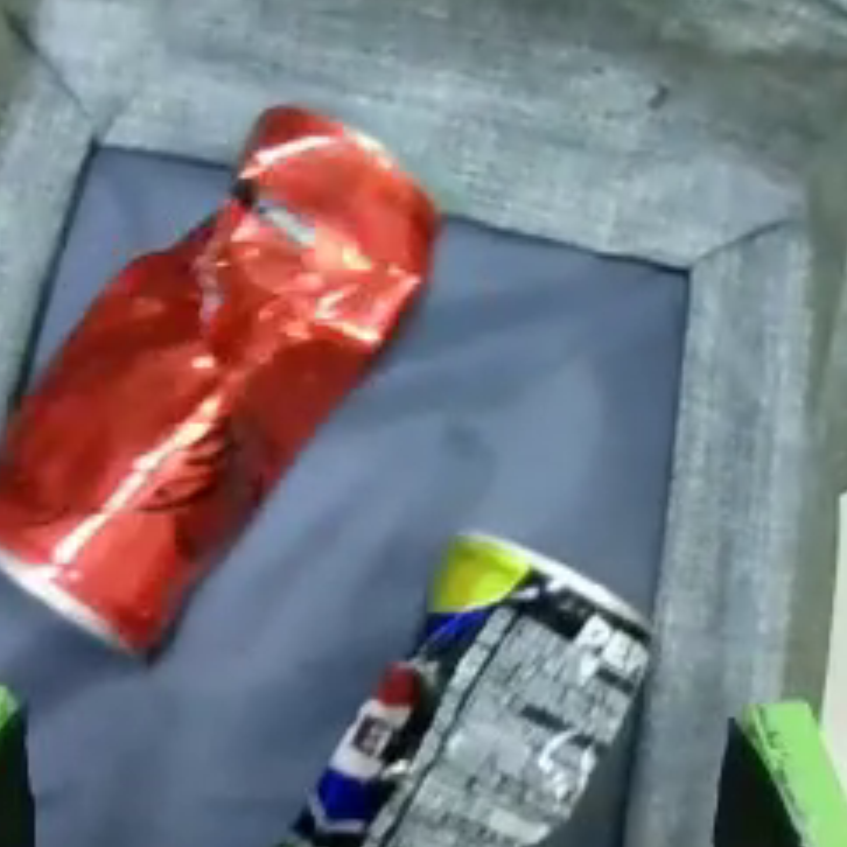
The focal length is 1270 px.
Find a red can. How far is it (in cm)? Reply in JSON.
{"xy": [229, 341], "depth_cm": 26.6}
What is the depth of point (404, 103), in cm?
31.7
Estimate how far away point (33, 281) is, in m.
0.31
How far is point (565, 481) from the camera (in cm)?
31.0
